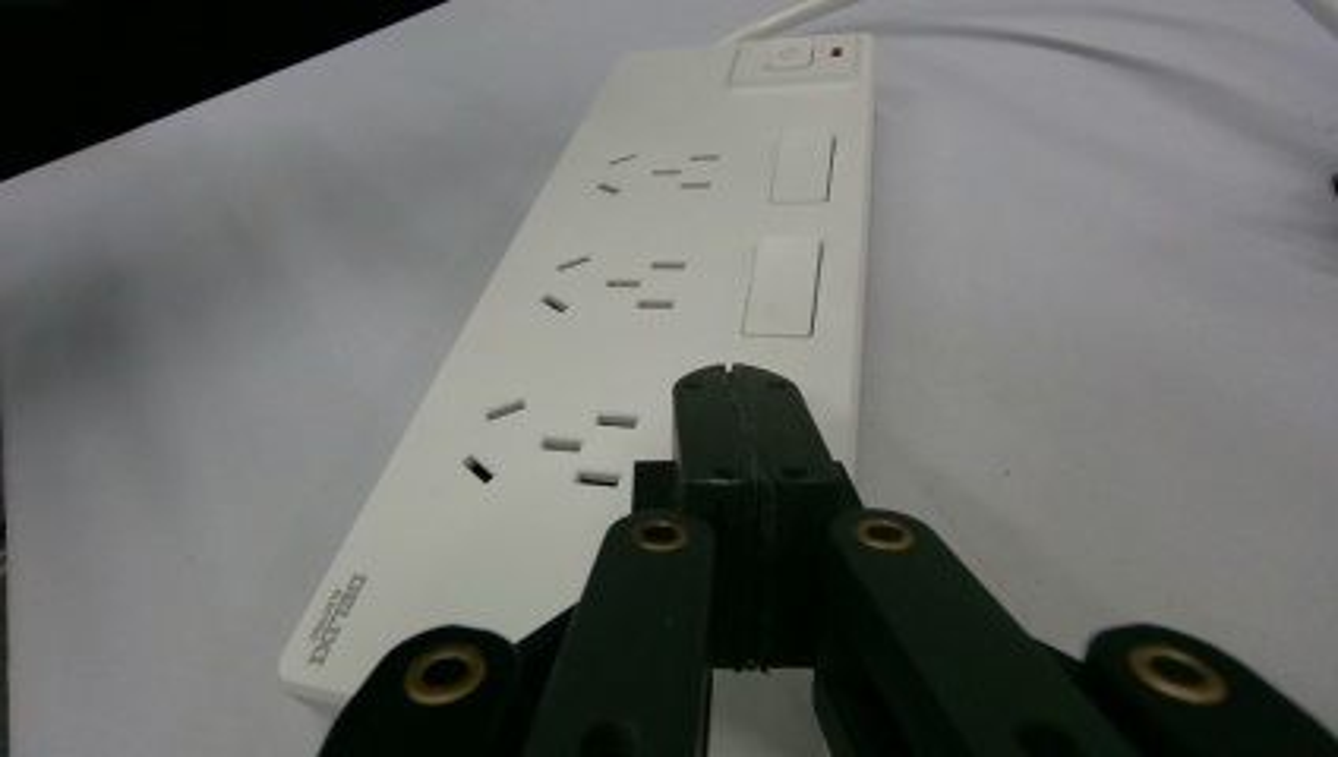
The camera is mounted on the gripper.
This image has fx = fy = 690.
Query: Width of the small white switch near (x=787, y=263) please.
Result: 0.013 m
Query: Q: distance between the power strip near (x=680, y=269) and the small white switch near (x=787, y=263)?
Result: 0.024 m
